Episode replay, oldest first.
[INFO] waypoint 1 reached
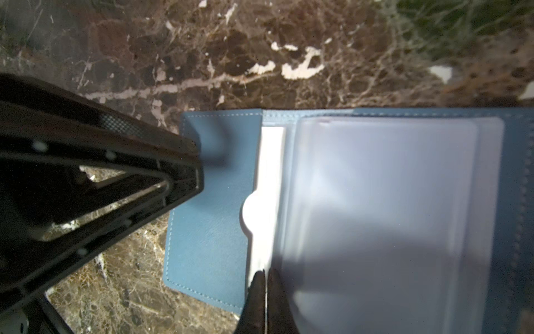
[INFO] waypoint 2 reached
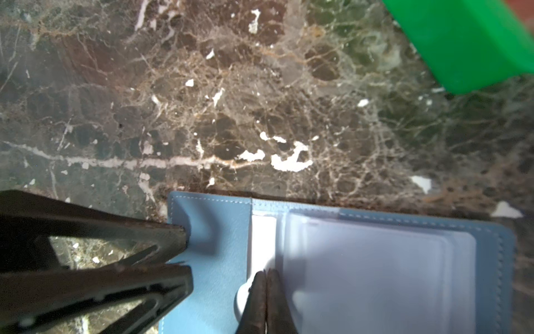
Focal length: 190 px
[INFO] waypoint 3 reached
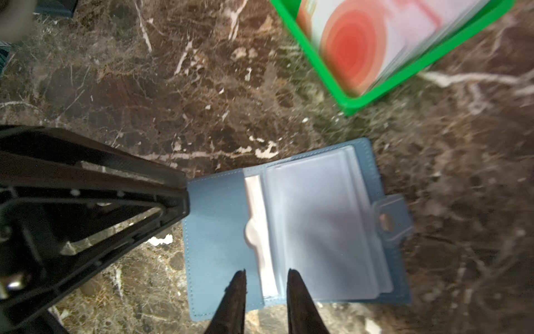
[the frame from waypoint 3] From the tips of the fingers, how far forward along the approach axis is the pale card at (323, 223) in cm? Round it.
approximately 5 centimetres

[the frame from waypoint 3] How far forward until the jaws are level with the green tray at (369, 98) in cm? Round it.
approximately 5 centimetres

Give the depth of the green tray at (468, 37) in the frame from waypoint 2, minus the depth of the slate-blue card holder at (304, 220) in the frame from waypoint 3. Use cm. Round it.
-9 centimetres

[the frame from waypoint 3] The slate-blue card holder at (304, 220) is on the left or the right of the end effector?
right

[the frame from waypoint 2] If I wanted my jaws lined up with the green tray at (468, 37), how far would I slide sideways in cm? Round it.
right: 6 centimetres

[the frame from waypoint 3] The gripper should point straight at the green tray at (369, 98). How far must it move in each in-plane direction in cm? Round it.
right: 6 centimetres, up: 7 centimetres

